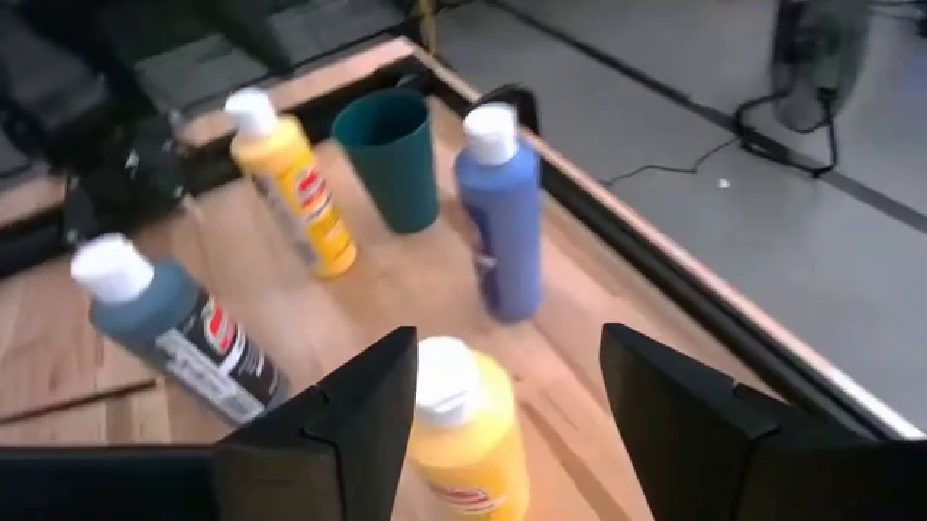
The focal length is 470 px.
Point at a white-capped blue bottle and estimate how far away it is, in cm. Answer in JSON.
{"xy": [497, 165], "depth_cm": 26.0}
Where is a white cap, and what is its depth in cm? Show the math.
Pixel: (110, 268)
Endpoints: (86, 244), (137, 295)
Size in the image = sqrt((137 - 86)^2 + (295 - 244)^2) = 72 px
Actual size: about 3.4 cm
Distance from the camera = focal length * actual size / size in the image = 470 * 3.4 / 72 = 22.2 cm
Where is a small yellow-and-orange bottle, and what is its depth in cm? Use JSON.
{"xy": [271, 151], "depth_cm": 32.0}
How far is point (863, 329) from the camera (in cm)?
119.3
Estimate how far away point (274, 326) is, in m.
0.39
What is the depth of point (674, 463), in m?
0.07
